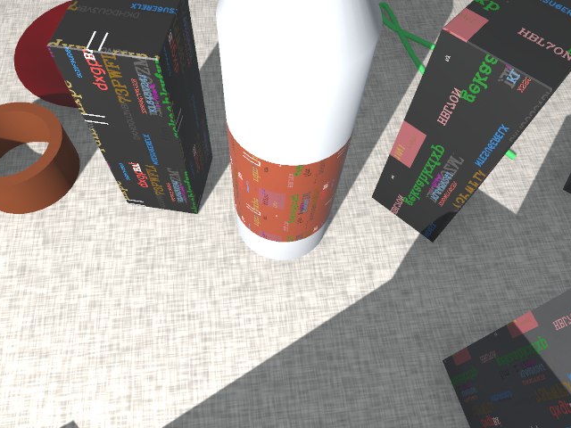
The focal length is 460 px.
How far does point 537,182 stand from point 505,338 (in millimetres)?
251

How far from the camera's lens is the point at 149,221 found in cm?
43.9

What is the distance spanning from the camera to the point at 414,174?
39.3 centimetres

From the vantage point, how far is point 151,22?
28.8cm

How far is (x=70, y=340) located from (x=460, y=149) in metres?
0.348

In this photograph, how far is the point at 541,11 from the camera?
0.965 feet

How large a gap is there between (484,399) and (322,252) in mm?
175

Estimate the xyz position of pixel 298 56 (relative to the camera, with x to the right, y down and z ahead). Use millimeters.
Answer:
(6, -75, 217)

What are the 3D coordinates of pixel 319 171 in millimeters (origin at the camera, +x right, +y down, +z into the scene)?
(23, -28, 305)

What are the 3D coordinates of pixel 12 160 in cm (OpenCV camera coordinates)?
(-28.1, -5.6, 46.5)

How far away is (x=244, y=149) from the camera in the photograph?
295 millimetres

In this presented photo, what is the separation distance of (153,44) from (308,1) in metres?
0.118

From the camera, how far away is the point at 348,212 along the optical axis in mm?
454

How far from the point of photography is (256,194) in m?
0.334

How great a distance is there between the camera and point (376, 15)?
23.3 centimetres

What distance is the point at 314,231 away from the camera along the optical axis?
393 millimetres

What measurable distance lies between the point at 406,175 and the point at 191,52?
0.205 m
